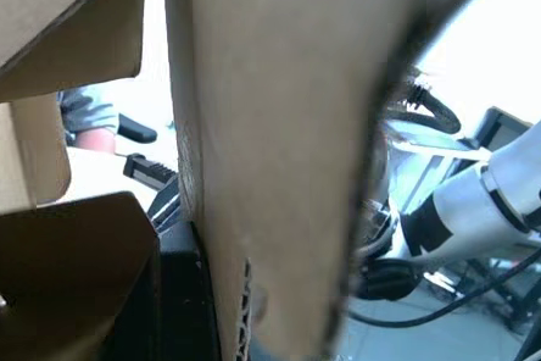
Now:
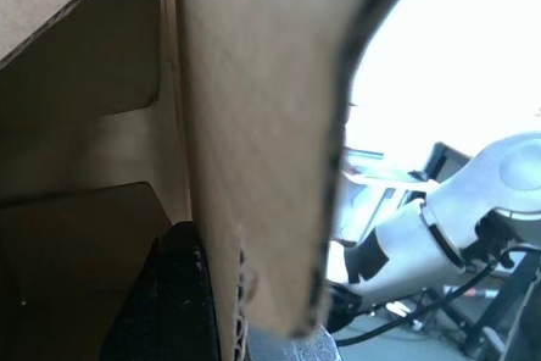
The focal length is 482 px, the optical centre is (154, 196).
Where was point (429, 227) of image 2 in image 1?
[490, 193]
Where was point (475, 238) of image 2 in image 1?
[540, 203]
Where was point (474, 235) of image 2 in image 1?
[539, 201]
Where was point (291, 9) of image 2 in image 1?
moved
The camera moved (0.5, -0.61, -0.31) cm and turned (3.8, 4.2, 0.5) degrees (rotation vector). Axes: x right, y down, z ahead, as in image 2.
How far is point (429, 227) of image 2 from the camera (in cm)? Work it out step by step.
Match in image 1: (490, 193)
Lens distortion: too large to triangulate
Depth ≈ 35.4 cm
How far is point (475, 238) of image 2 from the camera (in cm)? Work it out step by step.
Match in image 1: (540, 203)
Lens distortion: too large to triangulate
Depth ≈ 33.2 cm
